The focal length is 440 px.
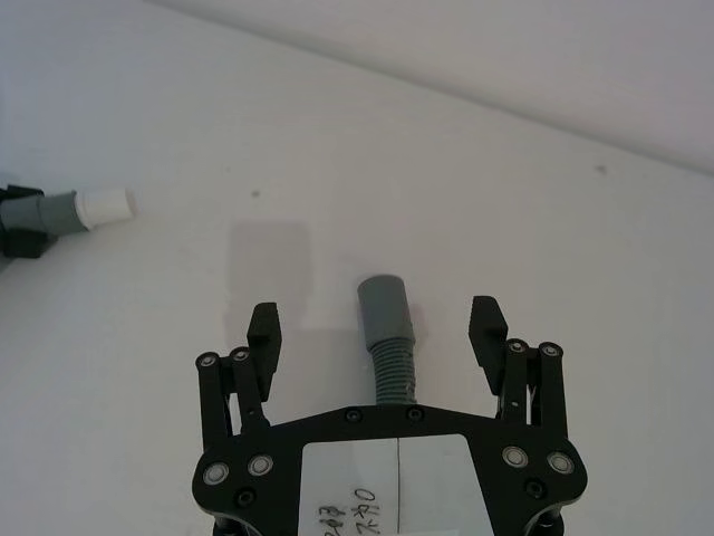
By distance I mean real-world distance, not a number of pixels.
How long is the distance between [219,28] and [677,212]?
0.42 meters

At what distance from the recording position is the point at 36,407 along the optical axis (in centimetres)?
22.5

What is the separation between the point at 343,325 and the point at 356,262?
1.74 inches

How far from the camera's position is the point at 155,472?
0.713 ft

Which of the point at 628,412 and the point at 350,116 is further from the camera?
the point at 350,116

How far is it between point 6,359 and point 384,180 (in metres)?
0.26

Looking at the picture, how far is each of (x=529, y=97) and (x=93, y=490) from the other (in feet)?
1.34

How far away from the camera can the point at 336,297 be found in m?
0.27

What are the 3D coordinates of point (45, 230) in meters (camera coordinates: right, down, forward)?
(-0.182, -0.022, 0.252)

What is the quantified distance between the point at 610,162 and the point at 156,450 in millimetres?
396

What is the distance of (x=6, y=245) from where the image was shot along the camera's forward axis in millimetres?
245

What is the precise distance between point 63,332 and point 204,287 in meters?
0.08

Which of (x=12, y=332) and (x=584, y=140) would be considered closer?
(x=12, y=332)

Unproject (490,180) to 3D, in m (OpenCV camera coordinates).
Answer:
(0.101, -0.068, 0.338)

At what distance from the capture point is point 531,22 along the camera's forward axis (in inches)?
12.79

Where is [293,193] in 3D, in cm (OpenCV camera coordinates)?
(-4.6, -5.3, 31.1)

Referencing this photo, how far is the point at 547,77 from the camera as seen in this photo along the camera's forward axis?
0.36 metres

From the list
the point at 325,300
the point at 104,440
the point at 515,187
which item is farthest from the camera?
the point at 515,187

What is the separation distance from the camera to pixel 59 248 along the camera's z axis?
0.878 feet

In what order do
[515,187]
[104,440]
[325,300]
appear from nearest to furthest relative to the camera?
1. [104,440]
2. [325,300]
3. [515,187]

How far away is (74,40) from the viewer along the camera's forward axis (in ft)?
1.17

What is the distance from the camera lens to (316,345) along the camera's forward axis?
0.846 ft
